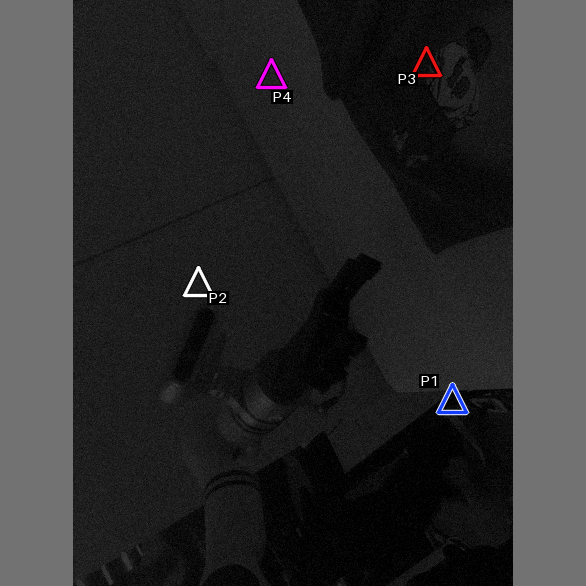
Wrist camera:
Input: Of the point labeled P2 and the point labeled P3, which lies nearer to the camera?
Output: The point labeled P3.
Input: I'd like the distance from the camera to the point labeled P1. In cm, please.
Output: I'd estimate 190.4 centimetres.
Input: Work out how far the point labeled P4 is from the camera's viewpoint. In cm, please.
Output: It's 72.0 centimetres away.
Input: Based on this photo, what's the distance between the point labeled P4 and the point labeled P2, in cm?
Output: They're about 32.2 centimetres apart.
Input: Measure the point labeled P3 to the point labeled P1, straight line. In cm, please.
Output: Best guess: 163.5 centimetres.
